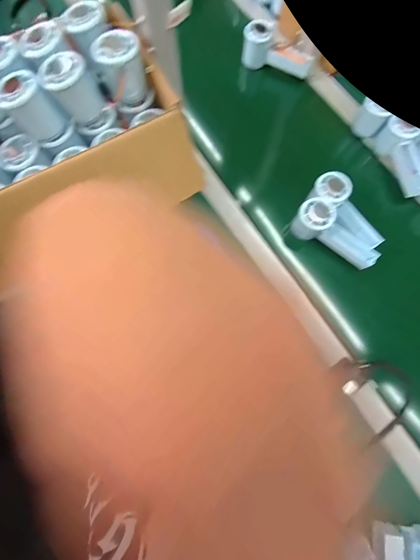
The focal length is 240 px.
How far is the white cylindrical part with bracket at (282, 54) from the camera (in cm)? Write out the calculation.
Endpoints: (242, 44), (314, 57)
Physical span: about 15.7 cm
Apparent span = sqrt((314 - 242)^2 + (57 - 44)^2) = 73 px
Depth = focal length * physical span / apparent span = 240 * 15.7 / 73 = 51.6 cm
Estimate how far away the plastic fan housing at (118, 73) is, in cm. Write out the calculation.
Endpoints: (115, 29), (130, 107)
Physical span: about 11.0 cm
Apparent span = sqrt((130 - 115)^2 + (107 - 29)^2) = 79 px
Depth = focal length * physical span / apparent span = 240 * 11.0 / 79 = 33.4 cm
